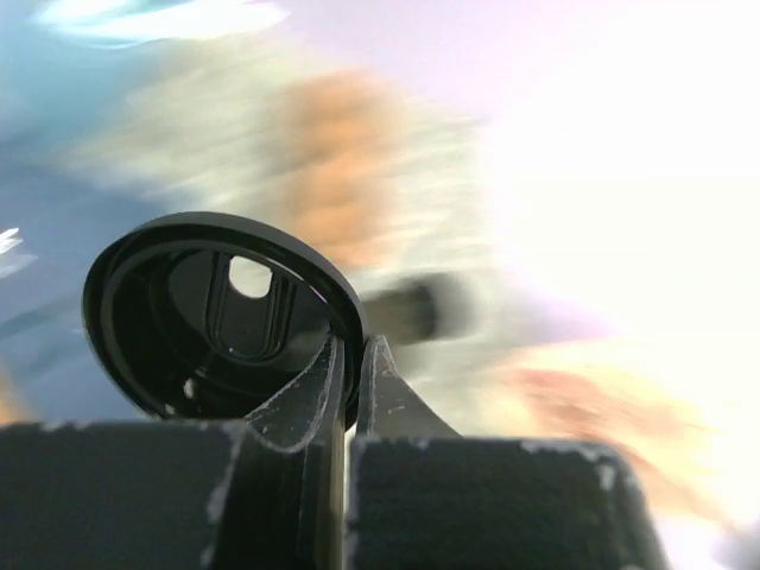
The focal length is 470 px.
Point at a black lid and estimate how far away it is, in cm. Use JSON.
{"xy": [194, 349], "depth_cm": 16.5}
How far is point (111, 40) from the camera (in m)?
0.440
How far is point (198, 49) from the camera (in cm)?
51.3
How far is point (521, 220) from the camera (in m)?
0.843
